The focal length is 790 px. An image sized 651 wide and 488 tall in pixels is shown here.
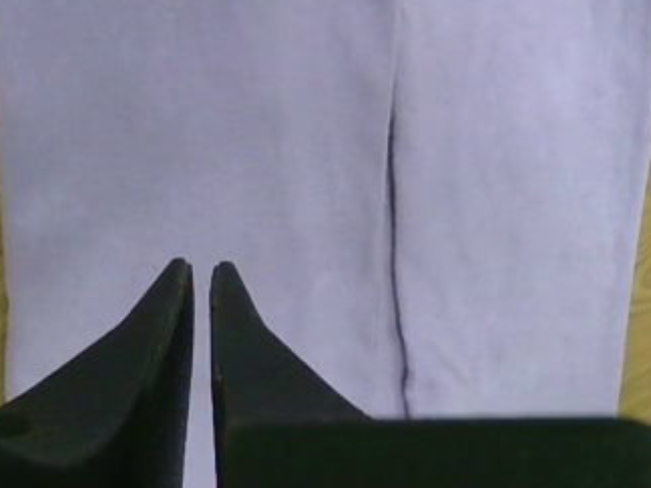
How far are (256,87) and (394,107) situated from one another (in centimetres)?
4.8

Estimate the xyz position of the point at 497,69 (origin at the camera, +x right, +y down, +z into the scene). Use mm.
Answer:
(55, -56, 256)

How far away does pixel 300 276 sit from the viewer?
0.777 feet

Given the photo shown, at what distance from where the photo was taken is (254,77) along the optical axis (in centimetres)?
21.0

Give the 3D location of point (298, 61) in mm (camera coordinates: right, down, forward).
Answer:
(-8, -51, 216)

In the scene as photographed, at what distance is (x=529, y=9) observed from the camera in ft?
0.841

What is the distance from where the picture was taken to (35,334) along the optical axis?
198mm

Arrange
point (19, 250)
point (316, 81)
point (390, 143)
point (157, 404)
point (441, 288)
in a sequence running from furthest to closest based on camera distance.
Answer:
point (441, 288) > point (390, 143) > point (316, 81) > point (19, 250) > point (157, 404)

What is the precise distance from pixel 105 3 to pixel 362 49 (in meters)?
0.077

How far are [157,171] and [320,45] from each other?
58mm

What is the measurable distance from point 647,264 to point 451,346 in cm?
10.9

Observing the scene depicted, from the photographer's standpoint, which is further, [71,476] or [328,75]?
[328,75]

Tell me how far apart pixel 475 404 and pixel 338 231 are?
0.096 metres

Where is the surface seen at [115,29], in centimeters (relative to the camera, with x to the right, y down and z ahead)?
(-5.1, -5.3, 18.5)

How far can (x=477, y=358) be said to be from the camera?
0.945 feet

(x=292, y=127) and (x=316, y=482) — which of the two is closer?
(x=316, y=482)

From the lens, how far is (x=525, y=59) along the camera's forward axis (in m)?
0.261

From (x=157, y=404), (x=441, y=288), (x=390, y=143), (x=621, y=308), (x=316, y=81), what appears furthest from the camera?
(x=621, y=308)

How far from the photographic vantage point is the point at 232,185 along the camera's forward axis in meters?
0.216

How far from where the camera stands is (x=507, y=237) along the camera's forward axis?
27.9 centimetres

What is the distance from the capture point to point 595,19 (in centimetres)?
27.1

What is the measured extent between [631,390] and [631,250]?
0.243 ft

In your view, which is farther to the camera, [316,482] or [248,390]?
[248,390]
